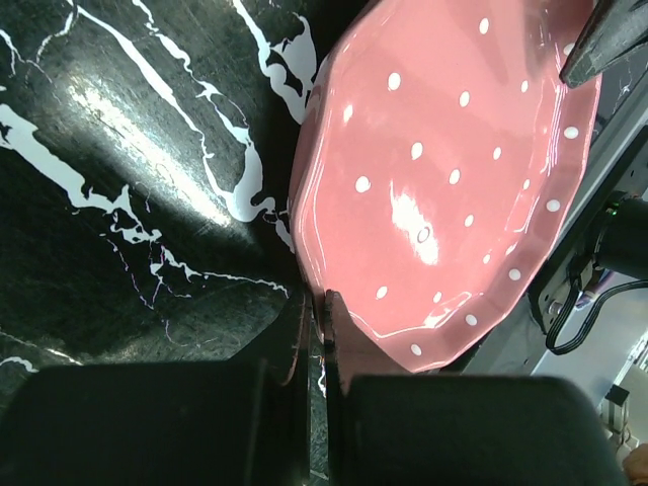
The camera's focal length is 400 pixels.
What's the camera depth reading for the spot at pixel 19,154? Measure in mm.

about 96 mm

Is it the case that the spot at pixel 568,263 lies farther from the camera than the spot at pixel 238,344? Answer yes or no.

yes

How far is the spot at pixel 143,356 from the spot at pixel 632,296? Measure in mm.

about 606 mm

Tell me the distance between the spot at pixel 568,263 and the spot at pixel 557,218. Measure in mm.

about 111 mm

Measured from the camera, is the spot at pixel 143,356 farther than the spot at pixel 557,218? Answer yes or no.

no

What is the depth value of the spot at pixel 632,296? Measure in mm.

about 517 mm

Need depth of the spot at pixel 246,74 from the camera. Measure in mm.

about 123 mm

